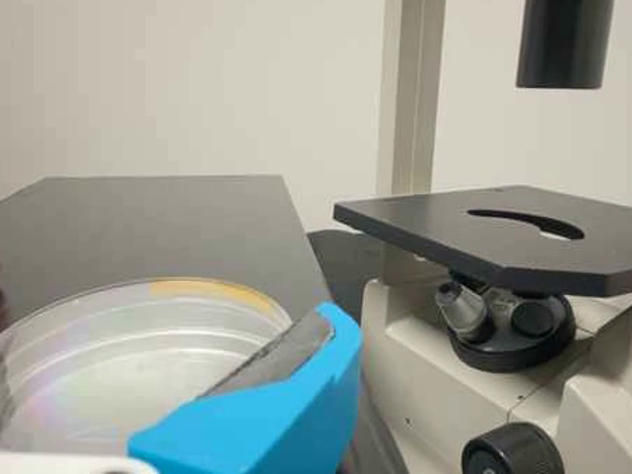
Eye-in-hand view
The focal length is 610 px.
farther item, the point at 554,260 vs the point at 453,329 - The point at 453,329.
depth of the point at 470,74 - 41.9 inches.
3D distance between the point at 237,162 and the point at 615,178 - 26.2 inches.
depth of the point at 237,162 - 45.6 inches.
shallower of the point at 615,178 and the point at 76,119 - The point at 615,178.
